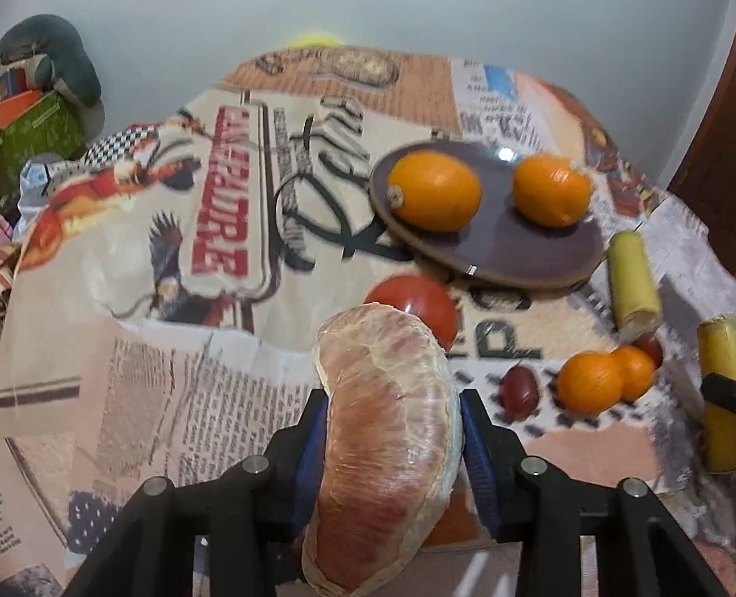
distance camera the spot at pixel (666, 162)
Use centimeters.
Its depth is about 148.0 centimeters.

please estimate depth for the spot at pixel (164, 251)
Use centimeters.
That's 20.0 centimeters.

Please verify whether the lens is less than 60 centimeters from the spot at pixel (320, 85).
yes

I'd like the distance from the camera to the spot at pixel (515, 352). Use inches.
About 7.3 inches.

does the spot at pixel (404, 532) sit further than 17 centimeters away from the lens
no

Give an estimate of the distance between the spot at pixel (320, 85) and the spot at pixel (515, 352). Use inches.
Straight line: 15.5 inches.

